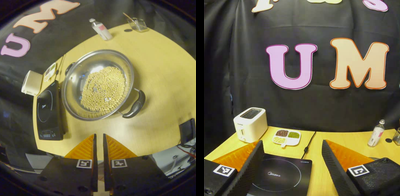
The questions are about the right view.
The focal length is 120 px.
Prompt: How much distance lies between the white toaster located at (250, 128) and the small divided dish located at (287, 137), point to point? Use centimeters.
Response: 20.9 cm.

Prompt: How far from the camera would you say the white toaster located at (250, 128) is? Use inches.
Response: 19.6 in.

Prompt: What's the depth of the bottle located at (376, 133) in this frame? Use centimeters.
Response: 49.8 cm.

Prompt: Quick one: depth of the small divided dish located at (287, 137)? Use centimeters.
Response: 60.8 cm.

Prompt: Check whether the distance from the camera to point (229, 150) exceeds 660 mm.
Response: Nope.

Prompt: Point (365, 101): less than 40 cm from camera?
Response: Nope.

